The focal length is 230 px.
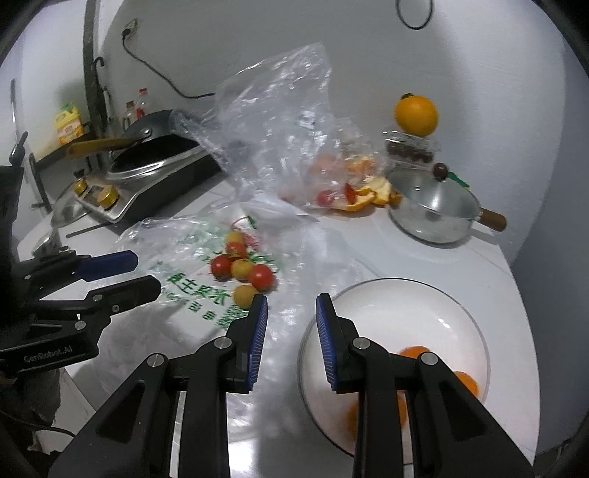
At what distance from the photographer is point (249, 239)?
297 mm

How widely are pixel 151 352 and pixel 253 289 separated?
13.0 cm

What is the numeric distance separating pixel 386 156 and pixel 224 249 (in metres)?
0.366

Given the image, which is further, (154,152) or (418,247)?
(154,152)

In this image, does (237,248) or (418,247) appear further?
(418,247)

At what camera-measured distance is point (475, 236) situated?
1.019ft

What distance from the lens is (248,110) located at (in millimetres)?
296

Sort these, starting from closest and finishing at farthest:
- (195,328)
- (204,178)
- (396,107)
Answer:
(195,328) → (396,107) → (204,178)

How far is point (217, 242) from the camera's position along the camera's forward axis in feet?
1.005

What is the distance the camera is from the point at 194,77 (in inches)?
21.69

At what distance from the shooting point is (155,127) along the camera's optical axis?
0.428 metres

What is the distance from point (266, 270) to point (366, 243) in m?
0.150

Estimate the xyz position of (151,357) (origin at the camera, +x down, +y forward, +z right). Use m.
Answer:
(0.043, 0.065, -0.052)

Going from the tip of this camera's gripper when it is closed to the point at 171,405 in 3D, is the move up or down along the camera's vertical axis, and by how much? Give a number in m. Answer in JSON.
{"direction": "down", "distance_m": 0.020}

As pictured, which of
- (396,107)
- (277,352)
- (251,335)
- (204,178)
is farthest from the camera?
(204,178)

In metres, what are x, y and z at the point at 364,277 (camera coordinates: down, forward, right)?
(0.044, 0.259, 0.088)

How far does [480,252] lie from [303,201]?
0.313 m

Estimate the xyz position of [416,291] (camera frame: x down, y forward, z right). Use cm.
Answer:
(5.2, 20.5, 12.9)

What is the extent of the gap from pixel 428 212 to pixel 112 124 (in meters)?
1.238

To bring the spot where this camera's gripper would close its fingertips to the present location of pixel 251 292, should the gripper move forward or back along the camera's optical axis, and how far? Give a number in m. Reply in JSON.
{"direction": "forward", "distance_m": 0.094}

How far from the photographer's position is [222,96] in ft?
0.867

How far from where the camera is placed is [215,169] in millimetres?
492

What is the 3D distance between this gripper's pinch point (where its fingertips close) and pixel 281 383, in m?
0.092

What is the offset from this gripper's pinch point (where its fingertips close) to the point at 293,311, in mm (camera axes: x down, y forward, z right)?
(34, 91, 2)

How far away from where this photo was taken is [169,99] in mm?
617

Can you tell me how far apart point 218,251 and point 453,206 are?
0.379 meters

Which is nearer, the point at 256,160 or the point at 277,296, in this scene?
the point at 277,296
